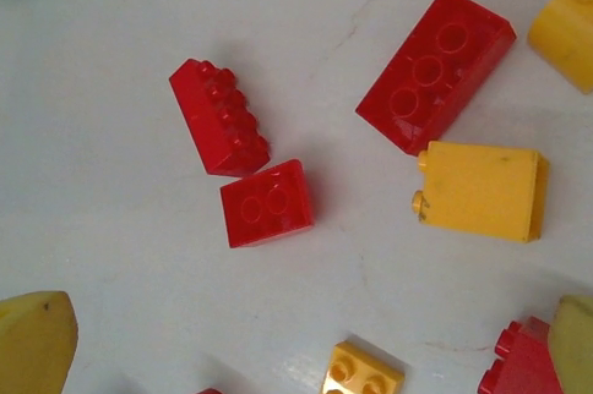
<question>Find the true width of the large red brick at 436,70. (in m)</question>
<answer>About 0.037 m across.</answer>
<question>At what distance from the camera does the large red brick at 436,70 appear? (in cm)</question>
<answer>Roughly 19.7 cm.</answer>
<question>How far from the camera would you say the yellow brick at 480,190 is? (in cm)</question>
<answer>Depth: 16.9 cm.</answer>
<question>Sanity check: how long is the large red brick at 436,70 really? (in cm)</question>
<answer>About 6.4 cm.</answer>
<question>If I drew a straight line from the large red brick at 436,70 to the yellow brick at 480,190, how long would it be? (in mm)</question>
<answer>My estimate is 55 mm.</answer>
